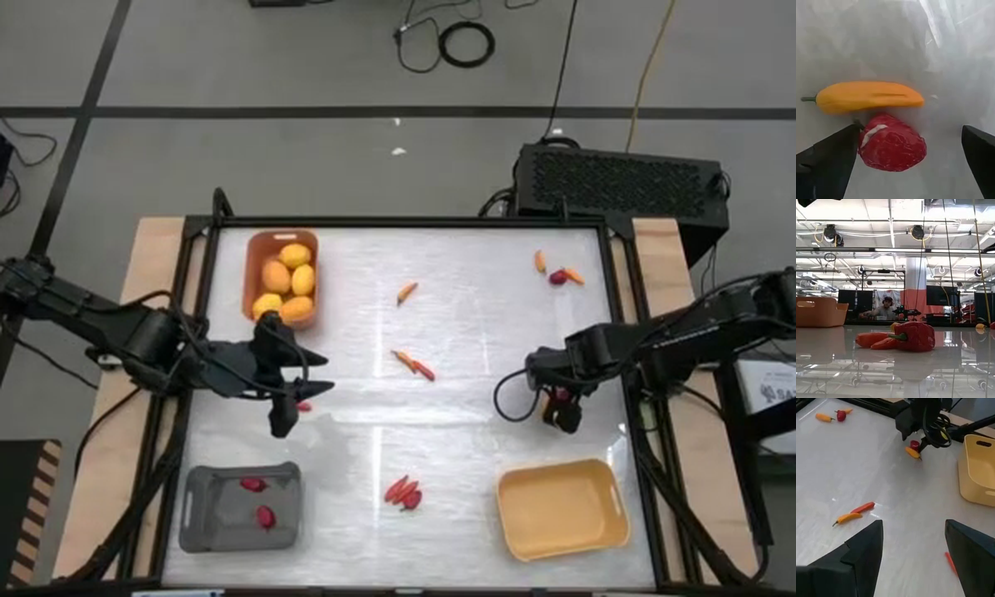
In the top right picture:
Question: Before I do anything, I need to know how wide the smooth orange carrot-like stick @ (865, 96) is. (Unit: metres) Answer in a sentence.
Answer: For the smooth orange carrot-like stick @ (865, 96), the width is 0.015 metres.

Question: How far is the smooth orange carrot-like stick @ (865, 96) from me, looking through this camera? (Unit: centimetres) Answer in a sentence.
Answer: The camera sees the smooth orange carrot-like stick @ (865, 96) at a depth of 9.3 centimetres.

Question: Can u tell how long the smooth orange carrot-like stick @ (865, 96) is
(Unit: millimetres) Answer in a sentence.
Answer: The longest visible dimension of the smooth orange carrot-like stick @ (865, 96) is 53 millimetres.

